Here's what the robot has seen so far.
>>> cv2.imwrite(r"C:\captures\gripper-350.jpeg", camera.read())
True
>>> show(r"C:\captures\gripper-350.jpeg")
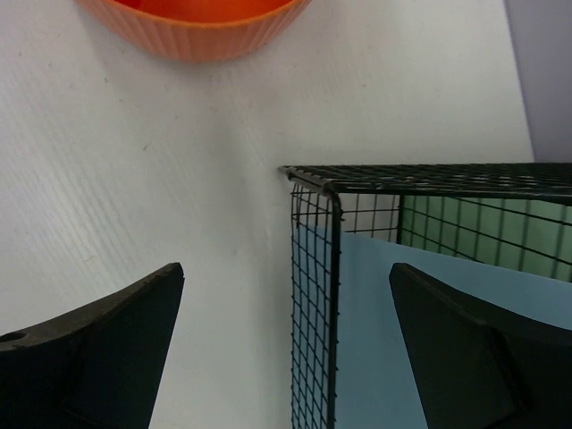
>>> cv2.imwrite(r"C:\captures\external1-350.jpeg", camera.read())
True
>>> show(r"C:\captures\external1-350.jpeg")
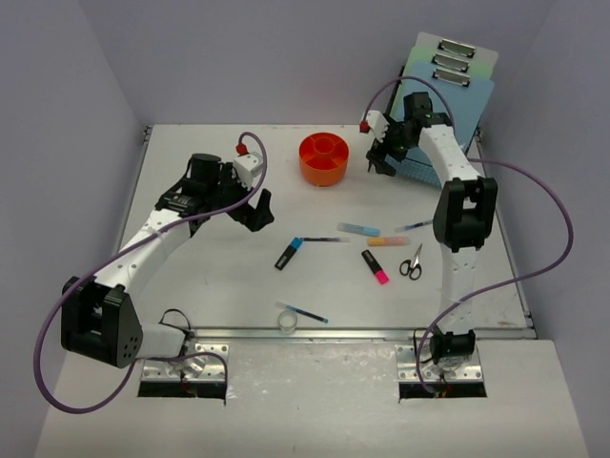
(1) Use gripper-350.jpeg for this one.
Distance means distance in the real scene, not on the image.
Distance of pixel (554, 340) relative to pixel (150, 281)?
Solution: Around 11.2 cm.
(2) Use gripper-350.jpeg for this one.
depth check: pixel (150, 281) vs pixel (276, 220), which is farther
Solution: Pixel (276, 220) lies farther out.
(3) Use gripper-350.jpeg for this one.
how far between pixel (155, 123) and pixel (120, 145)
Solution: 2.5 cm or so.
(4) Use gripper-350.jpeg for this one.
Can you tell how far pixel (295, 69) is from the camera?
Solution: That's 23.0 cm.
